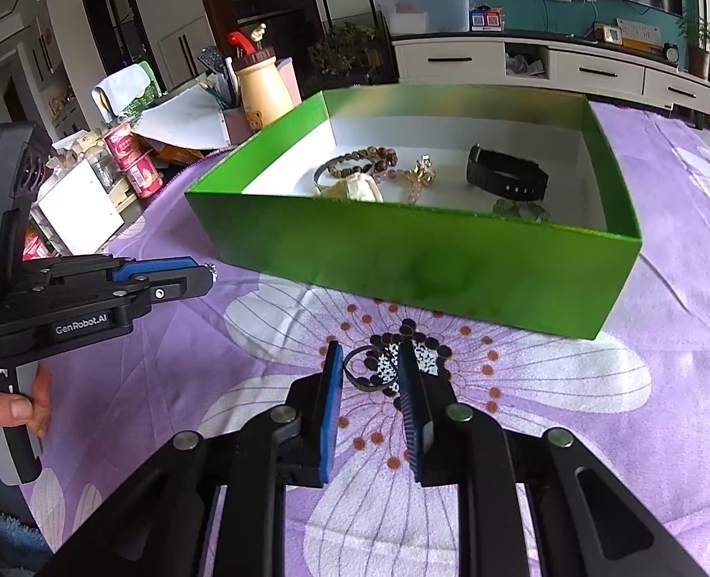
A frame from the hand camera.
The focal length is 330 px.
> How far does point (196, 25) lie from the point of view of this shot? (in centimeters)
176.4
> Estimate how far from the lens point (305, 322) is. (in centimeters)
20.5
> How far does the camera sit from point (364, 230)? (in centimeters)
15.9
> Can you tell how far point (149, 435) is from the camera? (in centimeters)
16.8
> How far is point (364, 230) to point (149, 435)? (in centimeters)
18.6
